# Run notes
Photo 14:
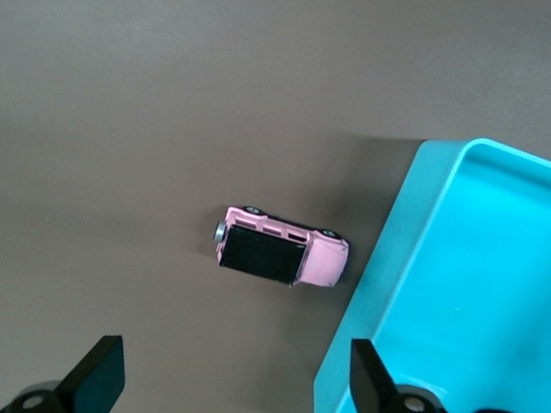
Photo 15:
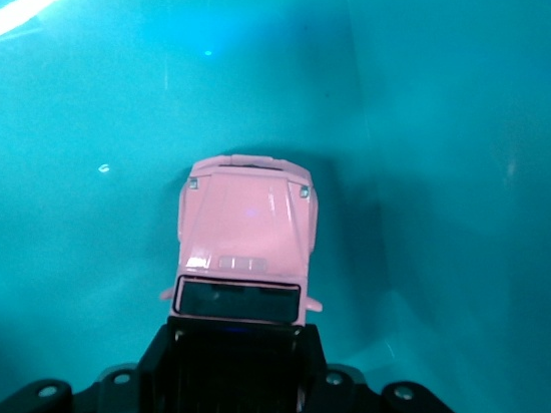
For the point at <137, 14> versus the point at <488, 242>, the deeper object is the point at <137, 14>.
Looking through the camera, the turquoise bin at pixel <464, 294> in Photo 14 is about 401mm away.
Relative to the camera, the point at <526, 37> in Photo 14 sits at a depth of 339mm.
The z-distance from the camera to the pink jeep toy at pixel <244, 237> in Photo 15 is 131mm.
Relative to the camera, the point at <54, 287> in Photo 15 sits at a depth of 175mm.
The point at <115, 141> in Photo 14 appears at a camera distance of 356mm.
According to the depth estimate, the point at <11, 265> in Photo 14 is 387mm from the camera.
